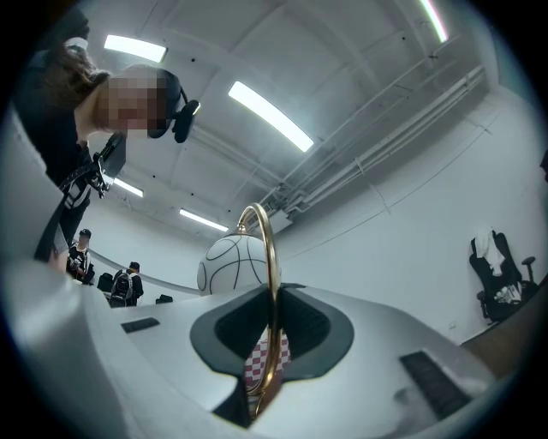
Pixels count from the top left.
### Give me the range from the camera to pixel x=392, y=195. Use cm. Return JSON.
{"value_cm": 152.9}

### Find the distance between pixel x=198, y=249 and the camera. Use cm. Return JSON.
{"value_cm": 353.9}

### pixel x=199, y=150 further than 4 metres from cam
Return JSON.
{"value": false}

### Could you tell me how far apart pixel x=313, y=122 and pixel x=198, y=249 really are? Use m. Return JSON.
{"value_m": 4.345}

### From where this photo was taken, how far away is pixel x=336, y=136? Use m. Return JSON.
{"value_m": 2.032}

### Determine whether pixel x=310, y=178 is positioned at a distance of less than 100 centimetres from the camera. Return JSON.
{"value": false}

